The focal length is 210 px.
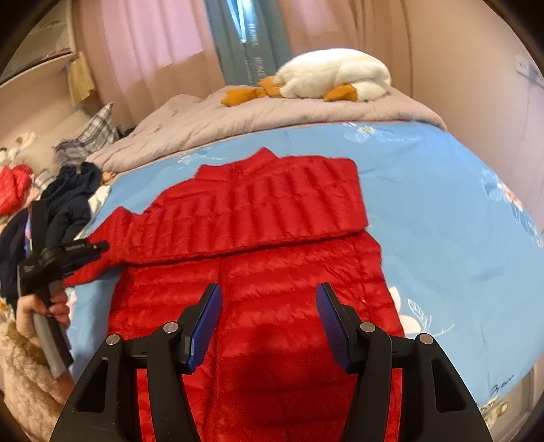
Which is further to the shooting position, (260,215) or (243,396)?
(260,215)

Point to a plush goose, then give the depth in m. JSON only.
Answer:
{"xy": [337, 77], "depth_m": 0.575}

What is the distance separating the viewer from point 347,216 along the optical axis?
0.259 m

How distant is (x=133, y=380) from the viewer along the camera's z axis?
53mm

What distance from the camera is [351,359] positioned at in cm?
6.2

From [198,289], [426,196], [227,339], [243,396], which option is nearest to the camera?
[243,396]

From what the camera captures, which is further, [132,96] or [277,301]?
[132,96]

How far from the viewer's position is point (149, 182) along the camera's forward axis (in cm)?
56.4

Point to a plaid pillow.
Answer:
(99,128)

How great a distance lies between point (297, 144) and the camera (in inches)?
20.59

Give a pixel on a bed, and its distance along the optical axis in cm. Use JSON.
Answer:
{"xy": [442, 211], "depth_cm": 27.6}

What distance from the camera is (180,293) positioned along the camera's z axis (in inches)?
9.55

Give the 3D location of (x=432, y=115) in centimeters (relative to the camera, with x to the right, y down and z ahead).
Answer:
(60.9, -44.6, 51.9)

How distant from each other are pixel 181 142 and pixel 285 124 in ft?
1.248

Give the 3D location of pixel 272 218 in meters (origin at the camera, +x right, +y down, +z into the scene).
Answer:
(0.002, -0.021, 0.284)

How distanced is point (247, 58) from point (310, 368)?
58.05 inches

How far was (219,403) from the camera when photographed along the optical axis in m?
0.138

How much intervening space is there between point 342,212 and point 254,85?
129.9 centimetres

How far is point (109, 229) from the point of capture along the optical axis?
342 millimetres

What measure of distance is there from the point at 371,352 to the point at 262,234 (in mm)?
218

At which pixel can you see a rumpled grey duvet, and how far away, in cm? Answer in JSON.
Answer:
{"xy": [211, 119], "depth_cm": 68.6}
